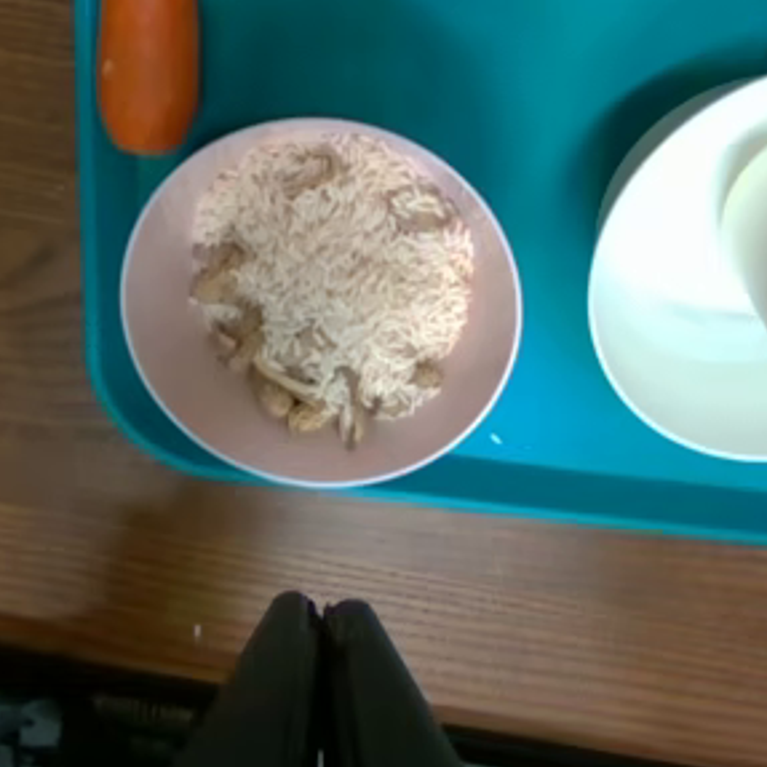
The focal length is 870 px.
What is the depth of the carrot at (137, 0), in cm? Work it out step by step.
Real size ≈ 2.6 cm
Edges: (102, 0), (196, 0)
Size in the image = 196 - 102 = 94 px
Depth = focal length * real size / size in the image = 870 * 2.6 / 94 = 24.1 cm
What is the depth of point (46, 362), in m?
0.33
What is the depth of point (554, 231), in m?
0.29
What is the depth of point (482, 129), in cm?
27.7
